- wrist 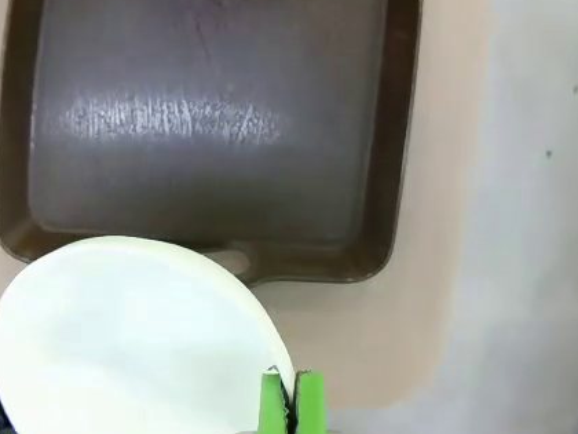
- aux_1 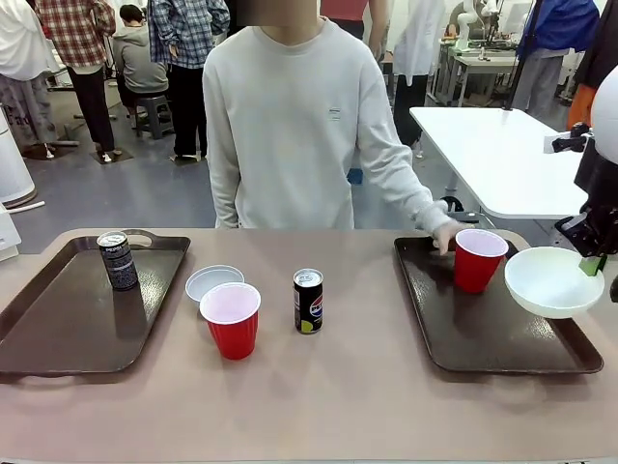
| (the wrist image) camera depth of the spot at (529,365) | 1582mm |
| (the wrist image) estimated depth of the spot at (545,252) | 1506mm |
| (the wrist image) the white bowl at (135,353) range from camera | 159mm |
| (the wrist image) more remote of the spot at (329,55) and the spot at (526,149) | the spot at (526,149) |
